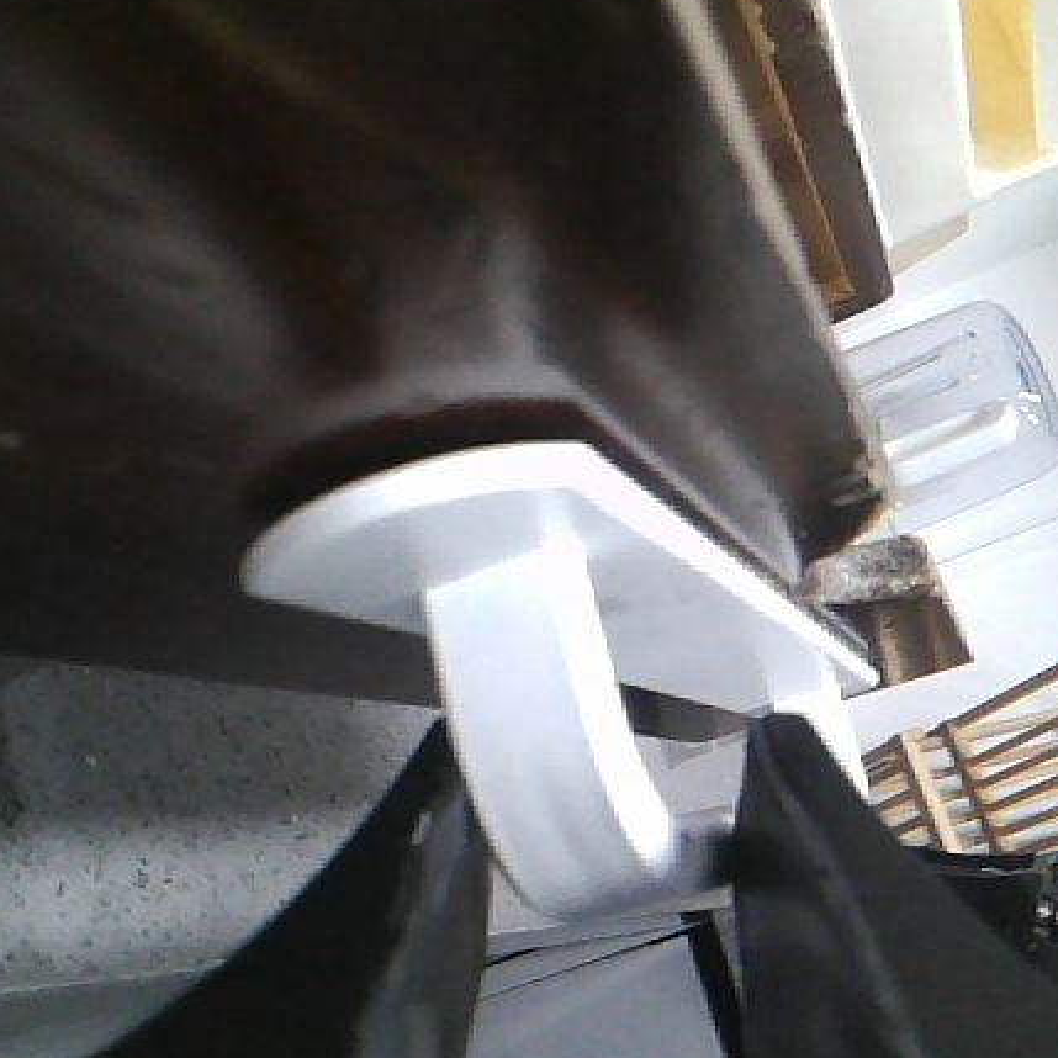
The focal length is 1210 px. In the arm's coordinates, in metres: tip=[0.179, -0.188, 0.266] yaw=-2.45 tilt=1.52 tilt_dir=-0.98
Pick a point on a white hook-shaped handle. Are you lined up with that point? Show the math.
White hook-shaped handle: pixel (536, 711)
Spot straight below the gripper: (618, 811)
Error right in the picture ~ -0.025 m
Error up in the picture ~ -0.017 m (measured parallel to the ground, though from here the point appears above the landing spot)
Picture right, in the arm's axes = (cos(yaw), sin(yaw)) = (cos(-2.45), sin(-2.45)) = (-0.770, -0.638)
Picture up, in the arm's axes = (-sin(yaw), cos(yaw)) = (0.638, -0.770)
Move = error right * picture right + error up * picture up = -0.025 * (-0.770, -0.638) + (-0.017) * (0.638, -0.770) = (0.008, 0.029) m
New position = tip + move = (0.179, -0.188) + (0.008, 0.029) = (0.187, -0.159) m
Length of the move = sqrt(0.008**2 + 0.029**2) = 0.030 m
Lined up (within 0.02 m)? 0.030 >= 0.02, so no
